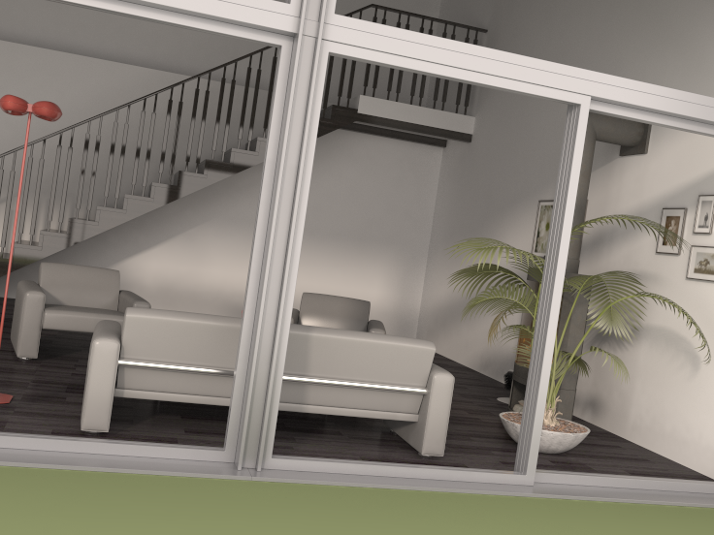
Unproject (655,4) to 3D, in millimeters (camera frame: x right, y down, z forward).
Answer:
(2493, -2201, 7125)

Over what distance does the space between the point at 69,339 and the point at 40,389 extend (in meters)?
2.28

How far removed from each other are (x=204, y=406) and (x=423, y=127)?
18.8ft

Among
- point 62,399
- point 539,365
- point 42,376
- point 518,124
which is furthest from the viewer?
point 518,124

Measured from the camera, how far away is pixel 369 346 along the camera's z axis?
5005 millimetres

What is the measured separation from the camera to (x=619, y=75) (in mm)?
7526

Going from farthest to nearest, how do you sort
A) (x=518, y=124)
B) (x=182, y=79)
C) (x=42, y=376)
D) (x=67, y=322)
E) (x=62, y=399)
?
(x=182, y=79) → (x=518, y=124) → (x=67, y=322) → (x=42, y=376) → (x=62, y=399)

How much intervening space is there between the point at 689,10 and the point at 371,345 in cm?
389

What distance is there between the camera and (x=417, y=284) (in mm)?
11680

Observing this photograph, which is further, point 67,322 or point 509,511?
point 67,322

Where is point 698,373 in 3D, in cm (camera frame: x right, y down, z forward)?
(241, 75, 600)

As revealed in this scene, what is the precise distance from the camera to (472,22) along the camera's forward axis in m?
11.2

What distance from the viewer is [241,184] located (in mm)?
10984

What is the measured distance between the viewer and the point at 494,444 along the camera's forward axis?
19.2 feet

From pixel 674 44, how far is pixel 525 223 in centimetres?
264

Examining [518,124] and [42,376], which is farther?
[518,124]

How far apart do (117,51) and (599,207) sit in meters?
6.98

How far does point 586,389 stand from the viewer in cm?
739

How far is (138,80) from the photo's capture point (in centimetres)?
1058

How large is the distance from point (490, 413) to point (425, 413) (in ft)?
6.72

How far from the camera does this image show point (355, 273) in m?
11.4

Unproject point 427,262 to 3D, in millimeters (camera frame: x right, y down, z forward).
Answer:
(957, -72, 11664)

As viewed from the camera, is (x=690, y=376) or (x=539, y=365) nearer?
(x=539, y=365)
